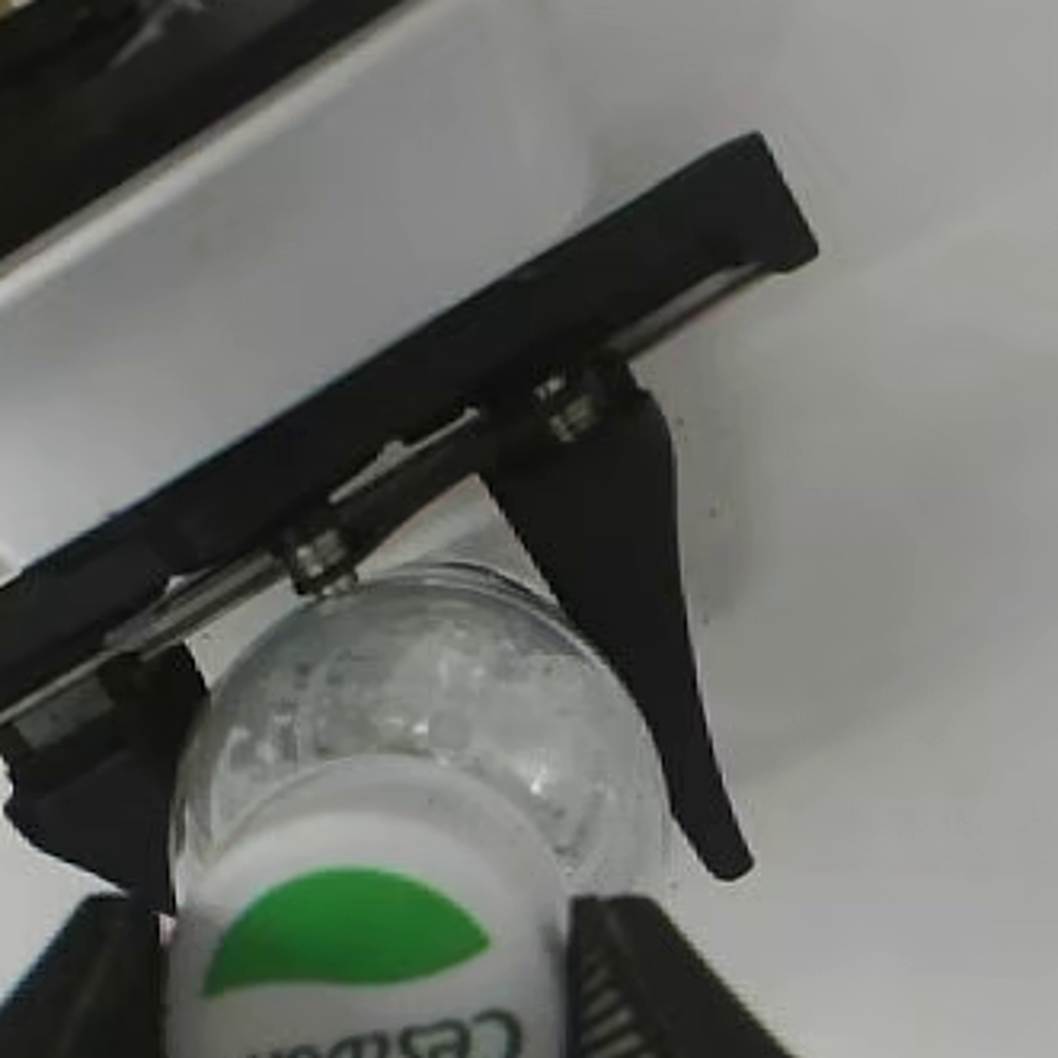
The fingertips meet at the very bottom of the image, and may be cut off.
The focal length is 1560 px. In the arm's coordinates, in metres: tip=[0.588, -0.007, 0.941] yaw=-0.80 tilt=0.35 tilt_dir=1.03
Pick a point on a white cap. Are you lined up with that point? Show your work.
White cap: at (359, 1030)
Where the gripper would land: (369, 1018)
Offset right in the picture ≈ 0.000 m
Offset up in the picture ≈ 0.003 m
Picture right, in the arm's axes = (cos(yaw), sin(yaw)) = (cos(-0.80), sin(-0.80)) = (0.697, -0.717)
Picture up, in the arm's axes = (-sin(yaw), cos(yaw)) = (0.717, 0.697)
Move = offset right × picture right + offset up × picture up = 0.000 × (0.697, -0.717) + 0.003 × (0.717, 0.697) = (0.002, 0.002) m
Target = tip + move = (0.588, -0.007) + (0.002, 0.002) = (0.590, -0.005) m
Length of the move = √(0.002² + 0.002²) = 0.003 m
Lined up (within 0.02 m)? 0.003 < 0.02, so yes
